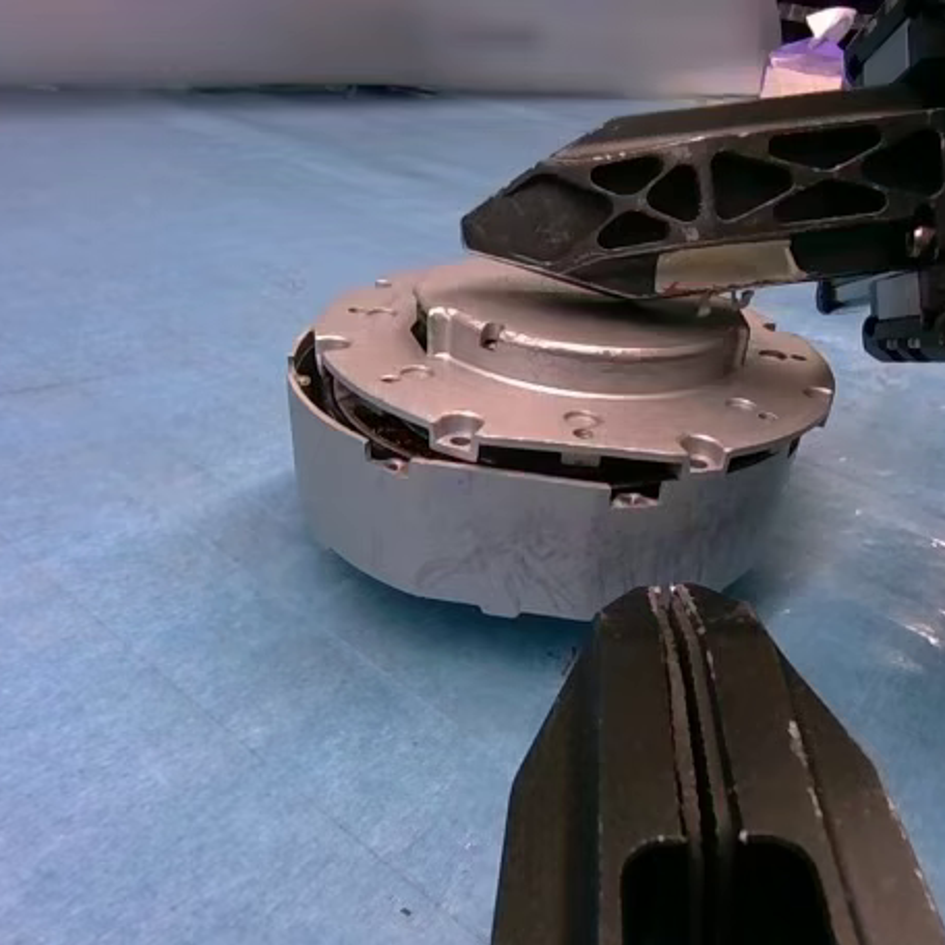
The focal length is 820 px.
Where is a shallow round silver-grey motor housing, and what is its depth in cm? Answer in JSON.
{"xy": [523, 444], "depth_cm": 12.6}
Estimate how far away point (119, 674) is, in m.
0.131
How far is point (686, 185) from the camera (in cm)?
12.5
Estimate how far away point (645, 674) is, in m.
0.074
